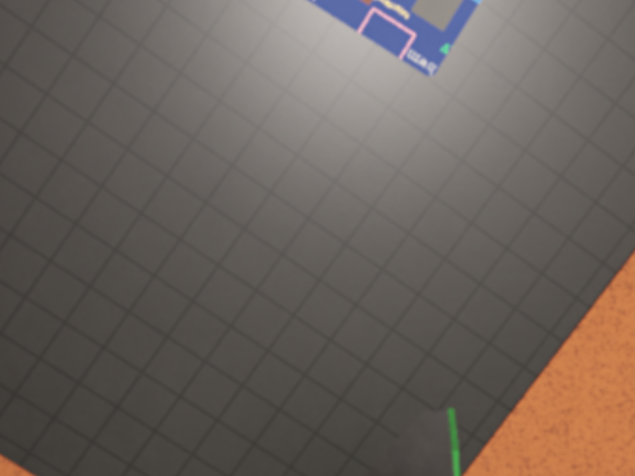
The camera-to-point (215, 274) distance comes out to 17 inches.
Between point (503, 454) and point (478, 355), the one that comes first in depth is point (478, 355).
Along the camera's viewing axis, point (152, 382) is 18 inches out.
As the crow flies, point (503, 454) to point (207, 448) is 34 inches.
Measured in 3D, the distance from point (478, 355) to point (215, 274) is 5 inches.
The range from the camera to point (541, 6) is 16 inches.
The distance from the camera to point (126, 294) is 17 inches.
